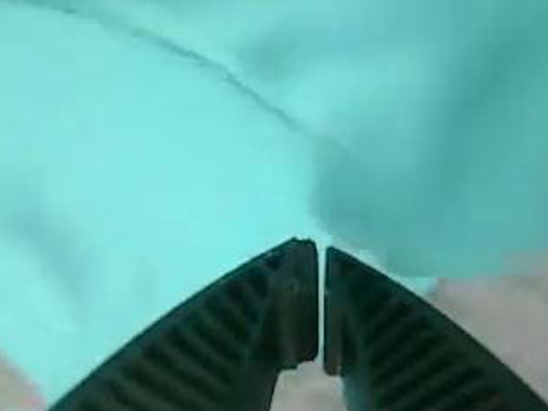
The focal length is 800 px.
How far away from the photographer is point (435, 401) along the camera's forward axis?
3.81 inches

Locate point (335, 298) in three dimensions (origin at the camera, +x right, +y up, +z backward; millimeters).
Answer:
(9, -14, -119)

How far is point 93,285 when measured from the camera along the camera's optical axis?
0.555ft

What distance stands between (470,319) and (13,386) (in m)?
0.117

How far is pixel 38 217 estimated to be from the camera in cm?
15.6

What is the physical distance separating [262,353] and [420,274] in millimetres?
40

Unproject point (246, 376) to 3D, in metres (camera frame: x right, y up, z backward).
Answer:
(-0.003, -0.021, -0.104)

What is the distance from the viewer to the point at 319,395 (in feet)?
0.602

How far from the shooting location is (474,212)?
0.431ft

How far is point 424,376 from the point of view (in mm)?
101

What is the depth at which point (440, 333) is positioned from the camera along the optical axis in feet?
0.354

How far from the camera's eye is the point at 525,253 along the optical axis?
0.450 ft

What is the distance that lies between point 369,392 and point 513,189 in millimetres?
47

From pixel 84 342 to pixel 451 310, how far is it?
8.4 centimetres

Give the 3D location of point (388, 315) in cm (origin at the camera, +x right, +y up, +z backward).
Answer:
(1.6, -1.6, -11.3)

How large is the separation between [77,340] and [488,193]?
0.103 meters

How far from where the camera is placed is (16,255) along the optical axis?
0.563 feet
